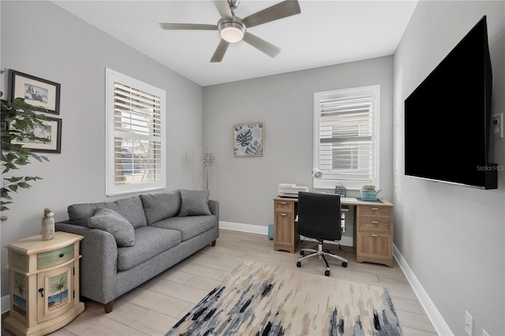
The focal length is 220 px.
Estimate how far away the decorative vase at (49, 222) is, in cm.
184.1
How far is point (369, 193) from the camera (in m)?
3.197
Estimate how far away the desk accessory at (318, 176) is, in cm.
349.3
